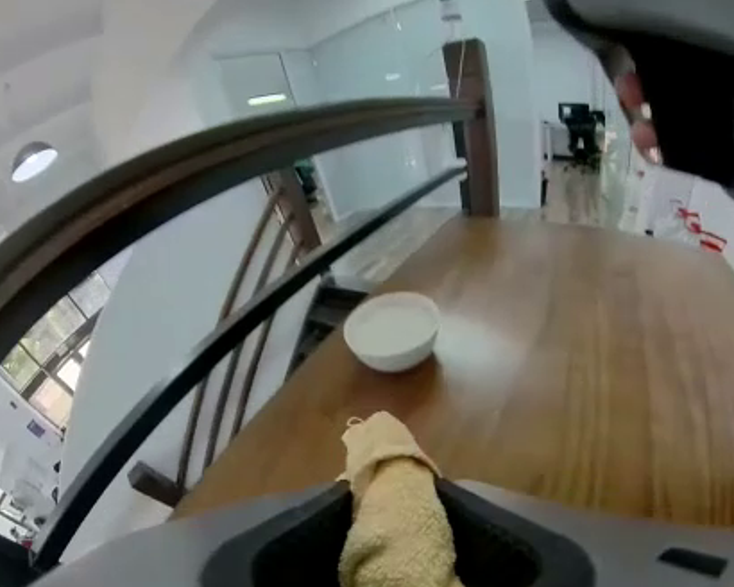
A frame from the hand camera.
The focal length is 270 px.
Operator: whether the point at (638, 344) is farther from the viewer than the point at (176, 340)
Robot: no
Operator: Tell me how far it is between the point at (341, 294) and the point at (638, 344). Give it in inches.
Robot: 76.9
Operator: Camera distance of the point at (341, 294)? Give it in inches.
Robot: 82.5
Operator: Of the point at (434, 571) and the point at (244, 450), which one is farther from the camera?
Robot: point at (244, 450)
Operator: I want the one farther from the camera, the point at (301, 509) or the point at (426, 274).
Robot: point at (426, 274)
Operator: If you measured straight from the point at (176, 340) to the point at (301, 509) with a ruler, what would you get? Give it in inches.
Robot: 72.2
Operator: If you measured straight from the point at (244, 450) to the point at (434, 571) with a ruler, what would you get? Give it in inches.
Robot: 9.8
